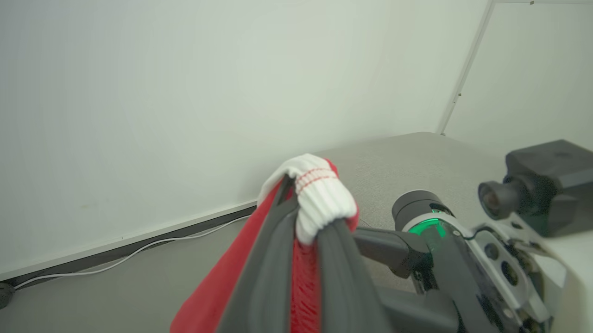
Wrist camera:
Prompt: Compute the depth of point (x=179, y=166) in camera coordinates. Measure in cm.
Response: Around 64.6 centimeters.

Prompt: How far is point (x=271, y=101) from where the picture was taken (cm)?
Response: Around 72.0 centimeters.

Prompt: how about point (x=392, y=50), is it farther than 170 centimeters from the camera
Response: No.

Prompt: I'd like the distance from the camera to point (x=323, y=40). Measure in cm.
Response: Around 71.7 centimeters.

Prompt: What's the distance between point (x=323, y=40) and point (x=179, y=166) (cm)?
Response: Around 58.5 centimeters.

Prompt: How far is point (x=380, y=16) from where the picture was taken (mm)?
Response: Around 787 millimeters.

